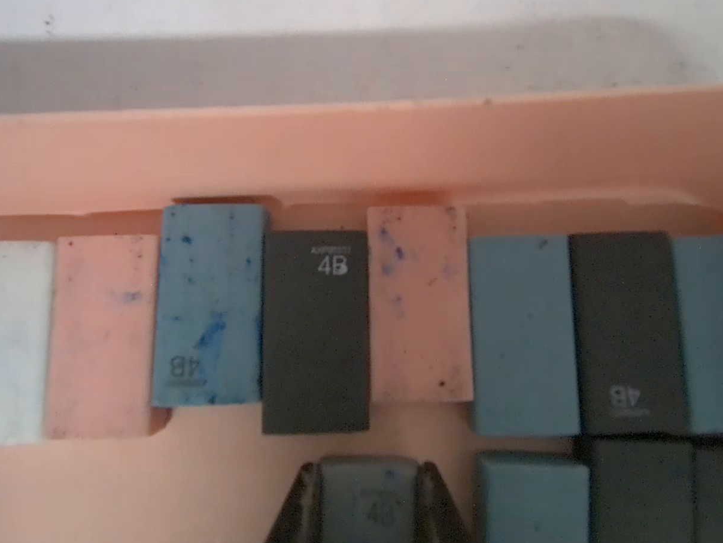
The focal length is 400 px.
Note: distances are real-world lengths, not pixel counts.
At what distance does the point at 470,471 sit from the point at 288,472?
0.151 feet

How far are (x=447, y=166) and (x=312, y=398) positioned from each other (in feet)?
0.192

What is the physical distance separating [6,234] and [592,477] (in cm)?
15.6

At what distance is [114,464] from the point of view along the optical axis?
103 millimetres

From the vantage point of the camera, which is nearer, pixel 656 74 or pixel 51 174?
pixel 51 174

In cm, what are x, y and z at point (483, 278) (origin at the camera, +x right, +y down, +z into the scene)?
(3.0, 0.1, 9.8)

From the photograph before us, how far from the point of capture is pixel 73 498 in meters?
0.103

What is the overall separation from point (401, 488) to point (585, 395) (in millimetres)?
48

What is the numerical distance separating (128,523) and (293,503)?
5.1cm

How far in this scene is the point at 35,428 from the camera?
9.5 cm

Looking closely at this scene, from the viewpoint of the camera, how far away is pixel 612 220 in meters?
0.106

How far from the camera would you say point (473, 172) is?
0.309 ft

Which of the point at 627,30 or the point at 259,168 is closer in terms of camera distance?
the point at 259,168

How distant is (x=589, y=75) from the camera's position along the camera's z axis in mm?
112

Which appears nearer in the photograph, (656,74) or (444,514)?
(444,514)

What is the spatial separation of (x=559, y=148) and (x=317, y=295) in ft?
0.203

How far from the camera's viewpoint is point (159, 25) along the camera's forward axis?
0.112 m

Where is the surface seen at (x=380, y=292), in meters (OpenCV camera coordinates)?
(0.005, 0.005, 0.098)

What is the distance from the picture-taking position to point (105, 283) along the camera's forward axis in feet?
0.319

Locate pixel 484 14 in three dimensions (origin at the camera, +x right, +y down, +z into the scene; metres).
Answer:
(0.036, -0.069, 0.113)

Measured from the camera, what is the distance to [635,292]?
0.319 feet
